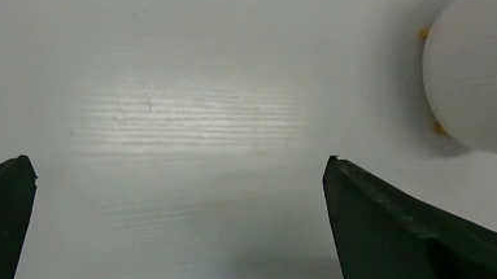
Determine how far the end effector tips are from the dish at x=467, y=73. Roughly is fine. Around 32 centimetres, I'd say.
